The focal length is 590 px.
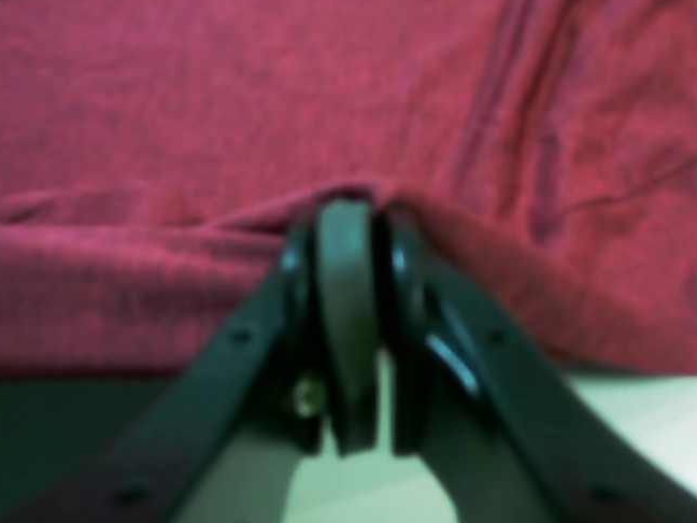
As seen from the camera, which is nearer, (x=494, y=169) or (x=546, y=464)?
(x=546, y=464)

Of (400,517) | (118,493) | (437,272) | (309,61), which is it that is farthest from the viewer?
(309,61)

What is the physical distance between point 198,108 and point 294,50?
4.6 cm

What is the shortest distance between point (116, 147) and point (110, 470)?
7.60 inches

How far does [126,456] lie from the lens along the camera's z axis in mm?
63

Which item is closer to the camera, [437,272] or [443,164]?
[437,272]

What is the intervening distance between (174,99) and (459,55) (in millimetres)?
115

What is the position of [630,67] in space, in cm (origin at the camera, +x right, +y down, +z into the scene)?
(11.0, -7.5, 22.8)

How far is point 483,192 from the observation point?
211mm

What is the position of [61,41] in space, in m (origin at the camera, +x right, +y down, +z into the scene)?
(-0.116, -0.089, 0.249)

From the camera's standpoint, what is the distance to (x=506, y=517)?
6.7cm

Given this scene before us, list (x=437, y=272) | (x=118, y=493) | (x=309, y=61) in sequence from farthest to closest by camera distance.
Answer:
(x=309, y=61) → (x=437, y=272) → (x=118, y=493)

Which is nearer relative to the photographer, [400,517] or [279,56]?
[400,517]

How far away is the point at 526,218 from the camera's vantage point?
209mm

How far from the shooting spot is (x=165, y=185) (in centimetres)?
22.4

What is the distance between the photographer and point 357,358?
0.095 meters

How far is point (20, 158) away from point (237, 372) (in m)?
0.194

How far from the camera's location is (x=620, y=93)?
0.223 metres

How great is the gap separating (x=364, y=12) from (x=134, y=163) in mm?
113

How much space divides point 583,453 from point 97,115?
0.227 metres

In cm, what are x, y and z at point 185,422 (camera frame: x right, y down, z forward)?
(-1.9, 1.9, 6.8)

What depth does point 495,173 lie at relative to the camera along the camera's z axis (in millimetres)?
213

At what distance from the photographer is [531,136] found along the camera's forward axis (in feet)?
0.723
